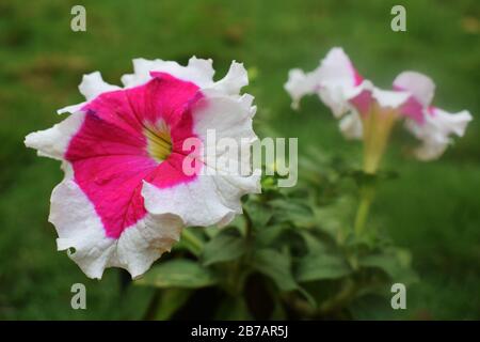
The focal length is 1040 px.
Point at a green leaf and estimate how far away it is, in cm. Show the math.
Pixel: (178, 275)
Edges: (136, 281), (213, 275)
Apparent size = sqrt((213 - 136)^2 + (281 - 275)^2) = 77 px
True size ≈ 2.7 cm
Depth = focal length * true size / apparent size = 1040 * 2.7 / 77 = 36.5 cm
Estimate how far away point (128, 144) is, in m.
0.318
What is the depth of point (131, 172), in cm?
31.1
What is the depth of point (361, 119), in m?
0.369
